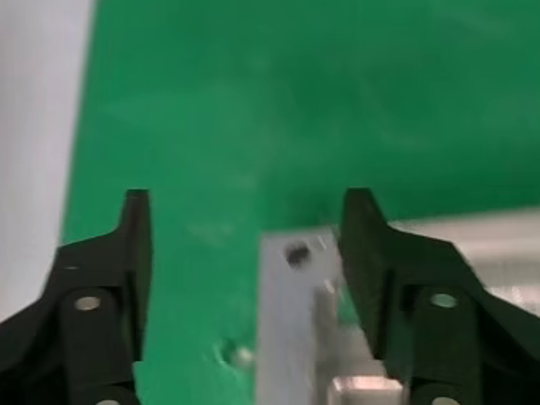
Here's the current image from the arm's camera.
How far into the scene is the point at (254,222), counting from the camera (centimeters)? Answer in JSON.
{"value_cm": 25.3}
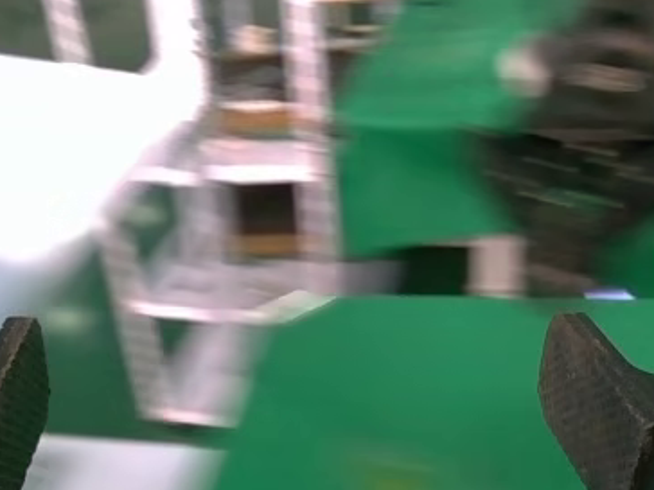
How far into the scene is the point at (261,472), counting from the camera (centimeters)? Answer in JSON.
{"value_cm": 63.0}
